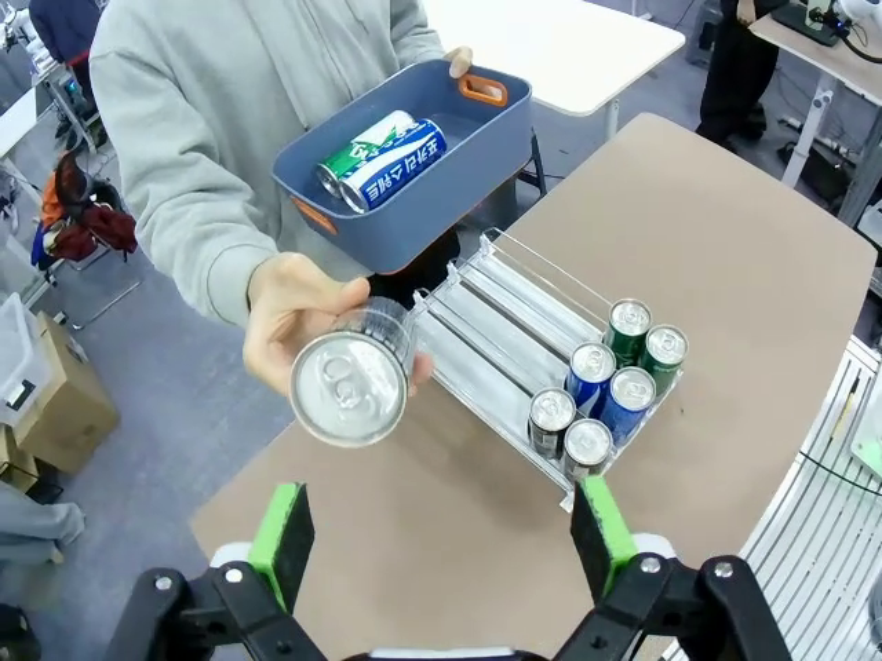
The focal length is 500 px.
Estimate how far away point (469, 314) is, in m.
0.754
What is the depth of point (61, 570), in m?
1.441
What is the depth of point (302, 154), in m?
0.557
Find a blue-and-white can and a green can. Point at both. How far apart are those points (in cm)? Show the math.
Blue-and-white can: pixel (368, 185), depth: about 53.0 cm
Green can: pixel (629, 316), depth: about 56.0 cm
Difference in the image plane: about 33.5 cm
Depth difference = 56.0 - 53.0 = 3.0 cm
Straight-line distance = sqrt(difference in the image plane^2 + depth difference^2) = sqrt(33.5^2 + 3.0^2) = 33.6 cm
